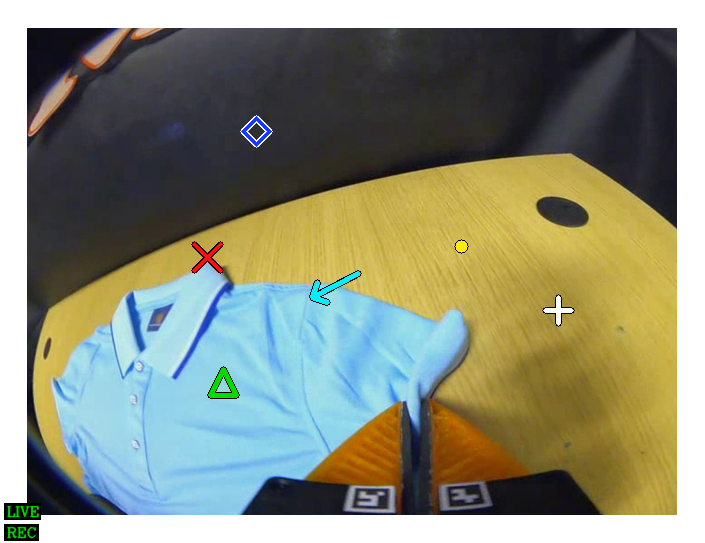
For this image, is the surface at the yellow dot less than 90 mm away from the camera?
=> No
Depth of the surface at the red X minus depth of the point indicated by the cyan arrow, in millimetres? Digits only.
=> 86
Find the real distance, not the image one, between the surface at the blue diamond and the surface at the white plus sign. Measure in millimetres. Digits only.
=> 330
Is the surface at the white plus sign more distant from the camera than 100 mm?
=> Yes
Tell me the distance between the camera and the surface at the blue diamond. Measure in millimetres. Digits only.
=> 262
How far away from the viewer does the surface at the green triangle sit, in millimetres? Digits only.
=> 172
